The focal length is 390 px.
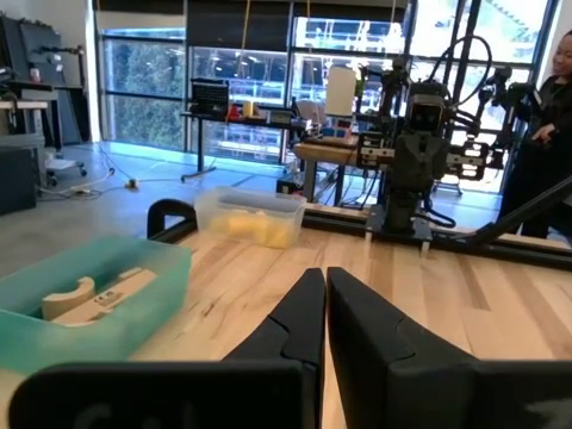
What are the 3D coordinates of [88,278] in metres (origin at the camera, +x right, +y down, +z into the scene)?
(-0.218, 0.071, 0.426)

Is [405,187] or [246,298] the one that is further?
[405,187]

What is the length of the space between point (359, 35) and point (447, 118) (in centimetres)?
406.0

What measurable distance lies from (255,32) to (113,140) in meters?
2.349

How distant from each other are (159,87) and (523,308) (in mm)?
5013

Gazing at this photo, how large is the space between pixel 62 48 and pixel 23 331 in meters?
4.708

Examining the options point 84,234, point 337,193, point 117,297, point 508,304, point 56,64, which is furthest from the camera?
point 56,64

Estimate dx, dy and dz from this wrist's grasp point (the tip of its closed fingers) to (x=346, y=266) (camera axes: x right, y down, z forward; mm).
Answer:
(85, 62, 505)

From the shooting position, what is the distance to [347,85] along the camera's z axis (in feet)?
7.625

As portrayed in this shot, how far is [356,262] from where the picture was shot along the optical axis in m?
0.634

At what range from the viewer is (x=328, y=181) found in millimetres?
3166

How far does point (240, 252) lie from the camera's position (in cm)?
63.7

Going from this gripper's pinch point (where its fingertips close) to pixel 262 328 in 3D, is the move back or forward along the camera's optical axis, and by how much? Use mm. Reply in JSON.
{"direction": "back", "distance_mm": 40}

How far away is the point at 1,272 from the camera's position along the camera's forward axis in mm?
2180

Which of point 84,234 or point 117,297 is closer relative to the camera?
point 117,297

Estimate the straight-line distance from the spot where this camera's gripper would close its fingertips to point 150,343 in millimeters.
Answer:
334

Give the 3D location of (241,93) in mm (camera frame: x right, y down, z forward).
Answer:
(-534, -1441, 4622)

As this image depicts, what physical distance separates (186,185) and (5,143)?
1.680 m

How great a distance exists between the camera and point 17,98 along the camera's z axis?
3240 millimetres

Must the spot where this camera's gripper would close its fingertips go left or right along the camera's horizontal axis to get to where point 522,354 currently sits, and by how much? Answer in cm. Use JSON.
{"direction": "right", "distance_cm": 25.4}

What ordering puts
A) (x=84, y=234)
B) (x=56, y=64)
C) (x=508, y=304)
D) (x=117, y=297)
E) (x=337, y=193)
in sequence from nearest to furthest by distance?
(x=117, y=297), (x=508, y=304), (x=84, y=234), (x=337, y=193), (x=56, y=64)

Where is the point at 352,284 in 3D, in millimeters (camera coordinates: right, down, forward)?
(16, 17, 92)

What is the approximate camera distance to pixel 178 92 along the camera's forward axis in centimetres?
480.2

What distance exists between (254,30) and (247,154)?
1.430 meters

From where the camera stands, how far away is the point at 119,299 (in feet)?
1.351

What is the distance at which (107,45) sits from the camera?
4833 millimetres

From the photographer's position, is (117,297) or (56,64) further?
(56,64)
